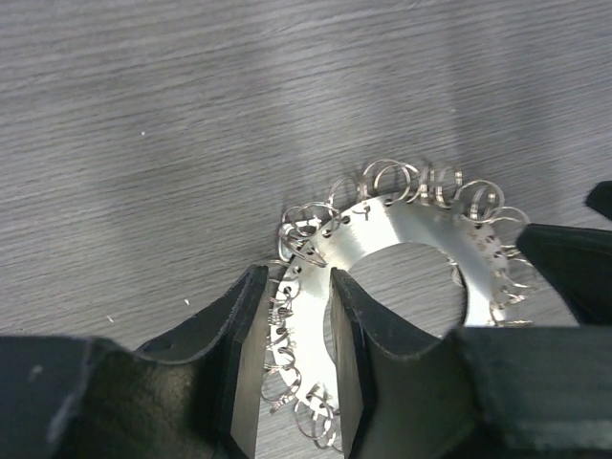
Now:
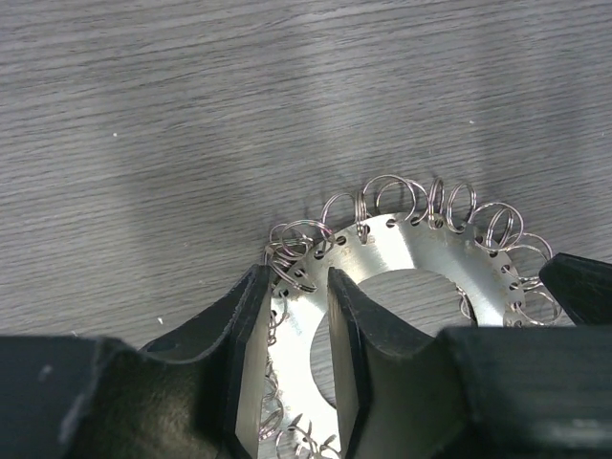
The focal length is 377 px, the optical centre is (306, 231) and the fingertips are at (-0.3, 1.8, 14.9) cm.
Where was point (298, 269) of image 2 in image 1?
[309, 248]
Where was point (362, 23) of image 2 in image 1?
[356, 27]
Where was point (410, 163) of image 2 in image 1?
[402, 149]
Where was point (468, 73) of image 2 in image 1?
[448, 67]
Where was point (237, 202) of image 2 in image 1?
[253, 189]
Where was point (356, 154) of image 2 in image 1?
[355, 142]
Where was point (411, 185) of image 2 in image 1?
[405, 167]
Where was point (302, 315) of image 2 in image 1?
[315, 289]
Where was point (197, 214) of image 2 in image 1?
[217, 202]
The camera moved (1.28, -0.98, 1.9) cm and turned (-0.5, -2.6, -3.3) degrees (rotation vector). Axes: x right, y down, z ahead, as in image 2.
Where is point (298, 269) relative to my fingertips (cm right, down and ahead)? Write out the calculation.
Same point in image 1: (309, 248)
Lens distortion: small
Corrected for the turn = (309, 248) rotated by (0.5, 2.6, 3.3) degrees = (325, 245)
Shift in x = 325 − 298 = 27 px
Pixels from centre = 325 − 306 = 19 px
Depth = (focal length × move right − pixels from centre × move ahead) ÷ shift = (377 × 1.28 − 19 × 1.9) ÷ 27 = (482.56 − 36.1) ÷ 27 = 446.46 ÷ 27 = 16.5 cm
Right of the camera = (x − centre x) × depth ÷ focal length = (298 − 306) × 16.5 ÷ 377 = -0.4 cm
Down from the camera = (y − centre y) × depth ÷ focal length = (269 − 231) × 16.5 ÷ 377 = 1.7 cm
Offset = (right, down, depth) − fingertips = (-0.4, 1.7, 16.5) − (-0.3, 1.8, 14.9) = (-0.1, -0.1, 1.6) cm
Would closing now pinch that exact spot? maybe
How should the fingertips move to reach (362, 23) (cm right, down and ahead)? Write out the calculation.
Same point in image 1: (356, 27)
Lens distortion: small
Corrected for the turn = (356, 27) rotated by (0.5, 2.6, 3.3) degrees = (386, 25)
Shift in x = 386 − 362 = 24 px
Pixels from centre = 386 − 306 = 80 px
Depth = (focal length × move right − pixels from centre × move ahead) ÷ shift = (377 × 1.28 − 80 × 1.9) ÷ 24 = (482.56 − 152) ÷ 24 = 330.56 ÷ 24 = 13.8 cm
Right of the camera = (x − centre x) × depth ÷ focal length = (362 − 306) × 13.8 ÷ 377 = 2.0 cm
Down from the camera = (y − centre y) × depth ÷ focal length = (23 − 231) × 13.8 ÷ 377 = -7.6 cm
Offset = (right, down, depth) − fingertips = (2.0, -7.6, 13.8) − (-0.3, 1.8, 14.9) = (2.3, -9.4, -1.1) cm
Would closing now pinch that exact spot? no
